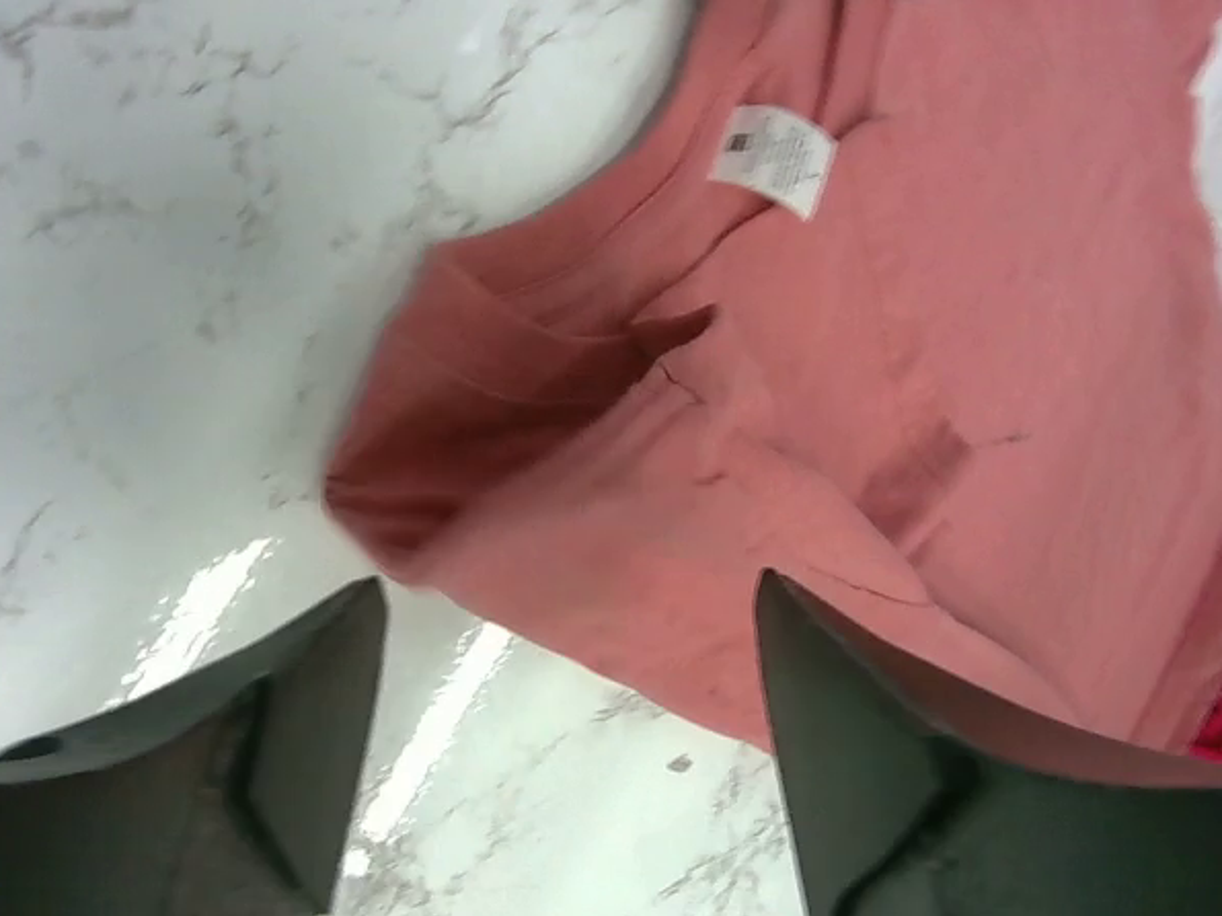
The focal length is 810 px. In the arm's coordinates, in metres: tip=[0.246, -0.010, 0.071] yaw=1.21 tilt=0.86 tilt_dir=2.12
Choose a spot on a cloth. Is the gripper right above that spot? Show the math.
Cloth: pixel (931, 401)
Spot straight below the gripper: (457, 540)
Gap right in the picture ≈ 0.223 m
Gap up in the picture ≈ 0.013 m
Picture right, in the arm's axes = (cos(yaw), sin(yaw)) = (cos(1.21), sin(1.21)) = (0.353, 0.936)
Picture up, in the arm's axes = (-sin(yaw), cos(yaw)) = (-0.936, 0.353)
Move = gap right · picture right + gap up · picture up = 0.223 · (0.353, 0.936) + 0.013 · (-0.936, 0.353) = (0.067, 0.213) m
Goal = tip + move = (0.246, -0.010) + (0.067, 0.213) = (0.313, 0.203) m
Length of the move = √(0.067² + 0.213²) = 0.223 m
Lined up (within 0.02 m)? 0.223 ≥ 0.02, so no
